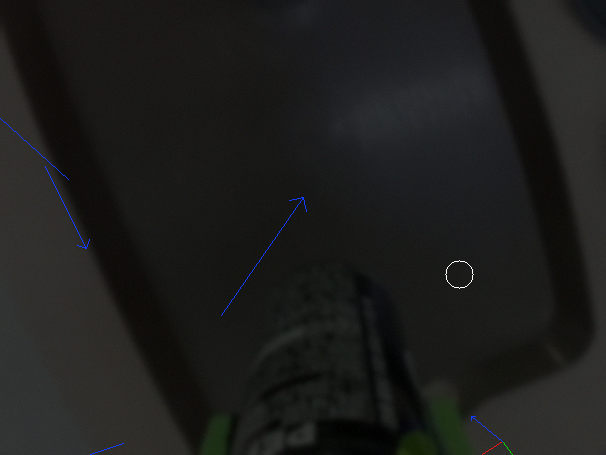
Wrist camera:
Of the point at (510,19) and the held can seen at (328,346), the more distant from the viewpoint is the point at (510,19).
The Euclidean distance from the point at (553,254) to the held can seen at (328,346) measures 25.1 centimetres.
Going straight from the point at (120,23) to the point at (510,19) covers 23.3 centimetres.
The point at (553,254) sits 33.7 centimetres from the camera.
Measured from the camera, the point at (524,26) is 31.2 centimetres away.
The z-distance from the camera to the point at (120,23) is 32.0 centimetres.
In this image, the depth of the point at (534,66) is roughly 29.3 centimetres.
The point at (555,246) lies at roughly 33.4 centimetres from the camera.
